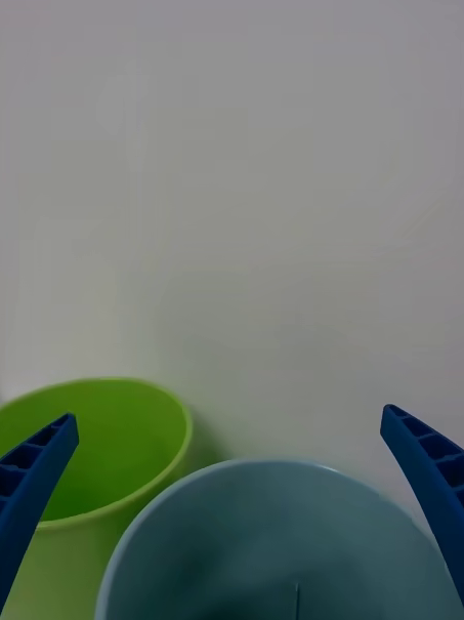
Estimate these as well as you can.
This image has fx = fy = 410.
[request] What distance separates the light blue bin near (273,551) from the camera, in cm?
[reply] About 27.2 cm from the camera.
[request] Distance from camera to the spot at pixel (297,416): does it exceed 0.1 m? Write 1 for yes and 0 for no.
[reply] 1
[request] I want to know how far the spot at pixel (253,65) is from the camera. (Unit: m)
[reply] Close to 0.233 m.
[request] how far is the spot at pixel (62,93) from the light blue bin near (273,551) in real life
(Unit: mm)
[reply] The distance is about 415 mm.
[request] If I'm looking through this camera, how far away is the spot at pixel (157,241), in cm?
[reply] The camera is 32.8 cm from the spot at pixel (157,241).
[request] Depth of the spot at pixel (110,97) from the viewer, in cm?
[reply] Roughly 32.1 cm.
